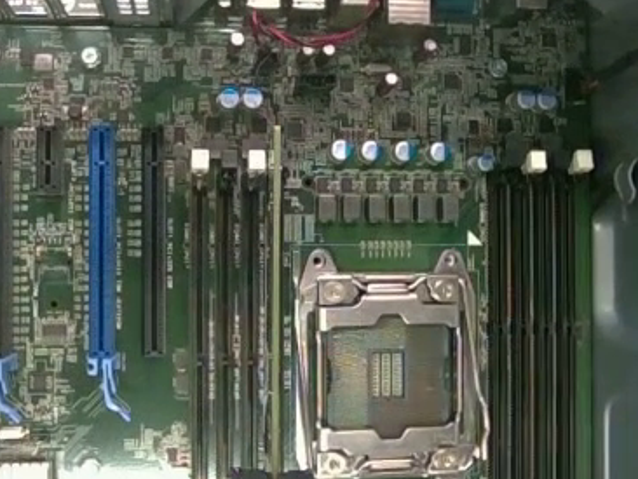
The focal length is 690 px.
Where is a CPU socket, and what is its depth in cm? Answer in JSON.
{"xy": [391, 404], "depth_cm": 28.1}
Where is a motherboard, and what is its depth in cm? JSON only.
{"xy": [135, 265], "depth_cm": 27.5}
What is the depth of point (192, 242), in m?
0.277
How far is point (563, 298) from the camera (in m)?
0.287
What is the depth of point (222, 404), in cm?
27.6
